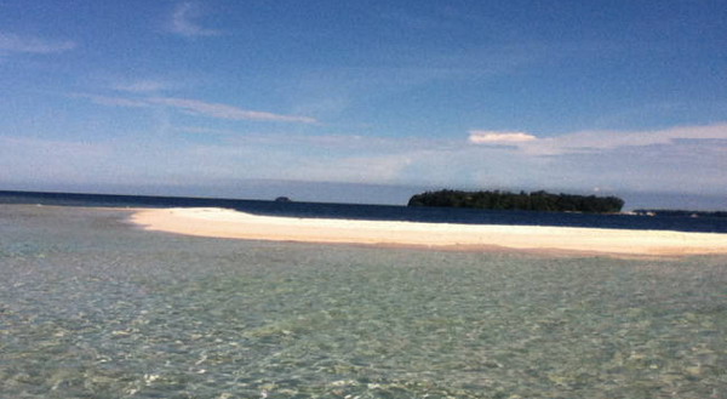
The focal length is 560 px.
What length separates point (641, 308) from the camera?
14.9 m

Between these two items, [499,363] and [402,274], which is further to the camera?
[402,274]

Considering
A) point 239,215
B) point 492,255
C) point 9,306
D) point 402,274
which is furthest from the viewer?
point 239,215

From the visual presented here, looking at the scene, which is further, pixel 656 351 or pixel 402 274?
pixel 402 274

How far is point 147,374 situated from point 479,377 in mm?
5159

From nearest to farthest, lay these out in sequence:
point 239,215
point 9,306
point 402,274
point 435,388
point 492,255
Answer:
point 435,388 < point 9,306 < point 402,274 < point 492,255 < point 239,215

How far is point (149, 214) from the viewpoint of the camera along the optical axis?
72438mm

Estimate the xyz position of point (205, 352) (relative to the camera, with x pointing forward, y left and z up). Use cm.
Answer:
(981, 277, -268)

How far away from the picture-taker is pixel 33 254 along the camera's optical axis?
79.2 ft

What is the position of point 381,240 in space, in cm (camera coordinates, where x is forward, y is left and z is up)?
(3541, -111, -261)

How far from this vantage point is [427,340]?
11.1 m

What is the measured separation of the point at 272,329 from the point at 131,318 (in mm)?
3220

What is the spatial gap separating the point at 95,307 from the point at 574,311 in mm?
11821

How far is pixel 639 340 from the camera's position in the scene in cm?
1141

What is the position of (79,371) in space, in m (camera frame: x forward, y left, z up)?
(8.59, 4.37, -2.64)

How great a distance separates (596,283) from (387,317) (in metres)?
10.0

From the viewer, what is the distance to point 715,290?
18.5 meters

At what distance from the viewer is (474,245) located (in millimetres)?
33500

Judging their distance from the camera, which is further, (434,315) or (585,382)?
(434,315)

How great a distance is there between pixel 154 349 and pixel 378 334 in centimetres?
431

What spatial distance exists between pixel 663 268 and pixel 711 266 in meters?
3.63

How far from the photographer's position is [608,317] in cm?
1370

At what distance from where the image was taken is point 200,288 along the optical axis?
1644 cm
